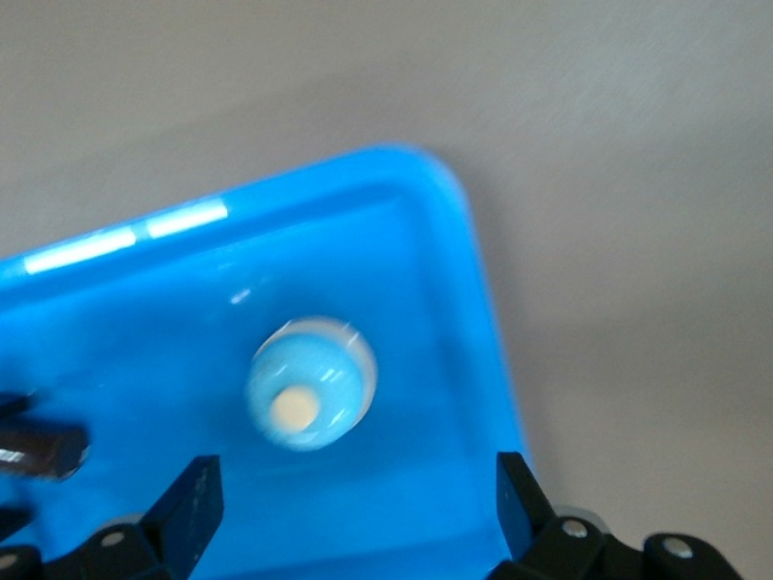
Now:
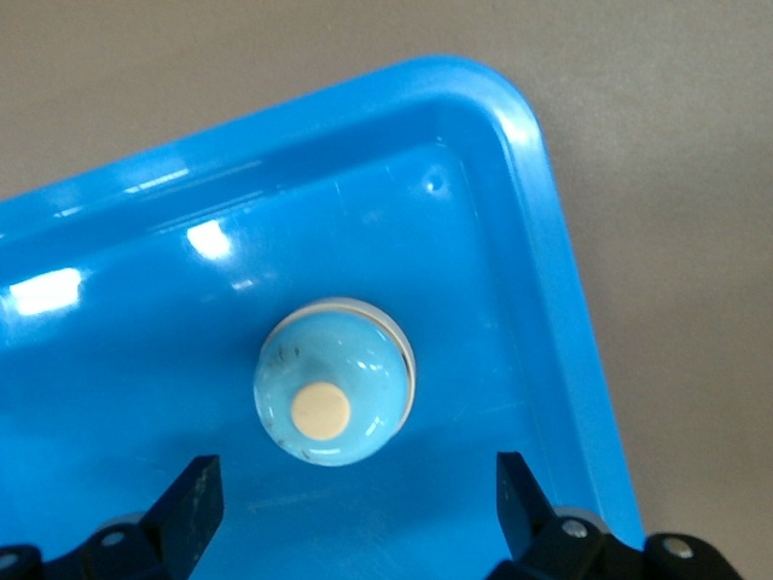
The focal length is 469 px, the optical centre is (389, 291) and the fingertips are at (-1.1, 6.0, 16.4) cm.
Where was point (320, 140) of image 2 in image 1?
[301, 205]
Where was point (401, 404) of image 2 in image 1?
[363, 396]
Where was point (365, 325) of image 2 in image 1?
[332, 343]
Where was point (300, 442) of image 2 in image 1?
[279, 432]
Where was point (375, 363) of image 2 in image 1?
[340, 369]
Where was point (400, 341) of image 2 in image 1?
[363, 347]
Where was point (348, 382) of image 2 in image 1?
[319, 385]
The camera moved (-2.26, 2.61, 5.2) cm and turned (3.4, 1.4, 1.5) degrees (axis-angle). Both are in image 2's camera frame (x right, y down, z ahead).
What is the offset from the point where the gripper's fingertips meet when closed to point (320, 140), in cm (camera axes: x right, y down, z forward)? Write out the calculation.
Match in image 1: (301, 205)
Lens distortion: small
With the camera's turn undone = (301, 205) rotated by (-3.4, -1.4, -1.5) degrees = (288, 236)
Shift in y = 236 - 140 = 96 px
Pixels from centre = 236 - 291 = -55 px
Depth = (focal length · move down - pixels from centre · move ahead) / shift = (469 · 2.61 - (-55) · 5.2) / 96 = (1224.09 - (-286)) / 96 = 1510.09 / 96 = 15.7 cm
Right of the camera = (x - centre x) · depth / focal length = (320 - 389) · 15.7 / 469 = -2.3 cm
Down from the camera = (y - centre y) · depth / focal length = (140 - 291) · 15.7 / 469 = -5.1 cm
Offset = (right, down, depth) - fingertips = (-2.3, -5.1, 15.7) - (-1.1, 6.0, 16.4) = (-1.2, -11.1, -0.7) cm
Would closing now pinch that exact spot? no
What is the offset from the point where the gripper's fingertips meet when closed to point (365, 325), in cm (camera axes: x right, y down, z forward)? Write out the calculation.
Match in image 1: (332, 343)
Lens distortion: small
With the camera's turn undone = (332, 343) rotated by (-3.4, -1.4, -1.5) degrees = (322, 373)
Shift in y = 373 - 325 = 48 px
Pixels from centre = 373 - 291 = 82 px
Depth = (focal length · move down - pixels from centre · move ahead) / shift = (469 · 2.61 - 82 · 5.2) / 48 = (1224.09 - 426.4) / 48 = 797.69 / 48 = 16.6 cm
Right of the camera = (x - centre x) · depth / focal length = (365 - 389) · 16.6 / 469 = -0.8 cm
Down from the camera = (y - centre y) · depth / focal length = (325 - 291) · 16.6 / 469 = 1.2 cm
Offset = (right, down, depth) - fingertips = (-0.8, 1.2, 16.6) - (-1.1, 6.0, 16.4) = (0.3, -4.8, 0.2) cm
Would closing now pinch that exact spot? no
